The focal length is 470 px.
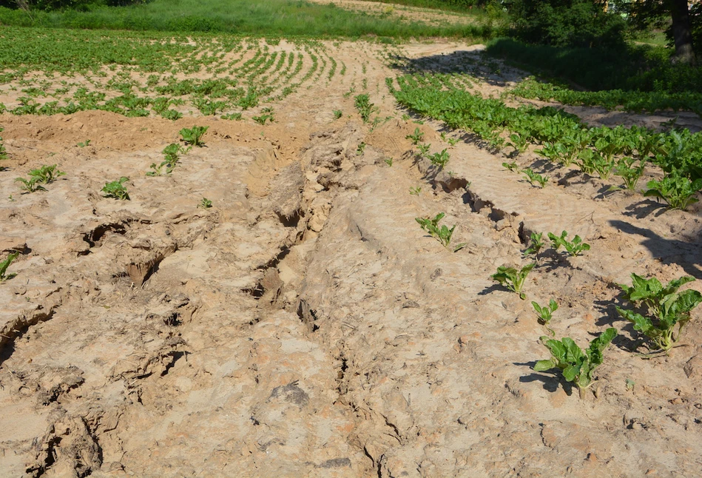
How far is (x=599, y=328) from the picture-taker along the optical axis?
403 cm

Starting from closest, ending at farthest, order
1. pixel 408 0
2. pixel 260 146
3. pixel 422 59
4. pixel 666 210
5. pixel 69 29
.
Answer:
pixel 666 210 < pixel 260 146 < pixel 422 59 < pixel 69 29 < pixel 408 0

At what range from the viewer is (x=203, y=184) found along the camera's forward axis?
809cm

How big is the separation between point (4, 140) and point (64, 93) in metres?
6.96

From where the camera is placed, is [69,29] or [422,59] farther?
[69,29]

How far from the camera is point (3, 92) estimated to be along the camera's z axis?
14.6 metres

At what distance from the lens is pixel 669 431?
9.55 ft

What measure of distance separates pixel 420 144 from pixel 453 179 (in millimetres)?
2042

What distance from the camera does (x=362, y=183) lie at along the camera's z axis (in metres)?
8.15

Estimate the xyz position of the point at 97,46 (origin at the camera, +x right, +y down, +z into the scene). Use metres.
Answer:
(-13.81, -10.49, 25.75)

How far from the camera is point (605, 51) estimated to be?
23.6 m

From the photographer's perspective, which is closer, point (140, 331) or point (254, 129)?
point (140, 331)

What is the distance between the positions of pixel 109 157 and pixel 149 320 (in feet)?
17.3

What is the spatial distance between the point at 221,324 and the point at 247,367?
2.92 feet

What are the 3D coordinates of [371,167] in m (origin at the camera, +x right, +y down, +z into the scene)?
(0.37, -1.29, 8.55)

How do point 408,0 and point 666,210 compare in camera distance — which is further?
point 408,0

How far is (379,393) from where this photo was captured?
388 centimetres

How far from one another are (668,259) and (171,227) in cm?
604

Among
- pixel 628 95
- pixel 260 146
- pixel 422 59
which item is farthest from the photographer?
pixel 422 59

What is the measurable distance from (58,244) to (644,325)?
614 cm

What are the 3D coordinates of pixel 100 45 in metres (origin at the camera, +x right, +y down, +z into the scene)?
(-13.75, -10.64, 26.03)

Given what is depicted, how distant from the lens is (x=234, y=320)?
17.1 feet

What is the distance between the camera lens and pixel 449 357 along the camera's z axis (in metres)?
3.98
